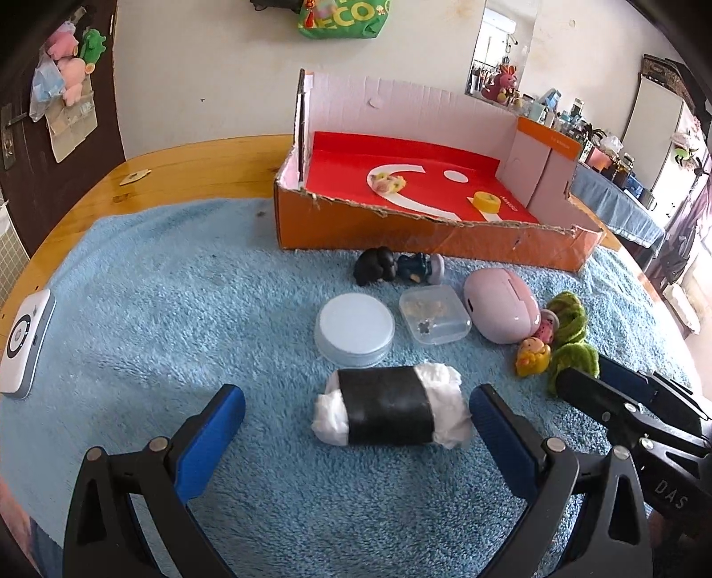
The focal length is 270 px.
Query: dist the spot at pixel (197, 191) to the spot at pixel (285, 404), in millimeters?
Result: 249 millimeters.
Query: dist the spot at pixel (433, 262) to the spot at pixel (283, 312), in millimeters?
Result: 93 millimeters.
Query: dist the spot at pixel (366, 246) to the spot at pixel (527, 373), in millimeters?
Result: 123 millimeters.
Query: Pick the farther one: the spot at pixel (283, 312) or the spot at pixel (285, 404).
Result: The spot at pixel (283, 312).
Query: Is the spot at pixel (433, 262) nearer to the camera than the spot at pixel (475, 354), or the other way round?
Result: The spot at pixel (475, 354).
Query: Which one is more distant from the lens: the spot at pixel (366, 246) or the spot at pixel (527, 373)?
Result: The spot at pixel (366, 246).
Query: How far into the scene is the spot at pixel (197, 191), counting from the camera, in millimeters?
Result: 235 millimeters.
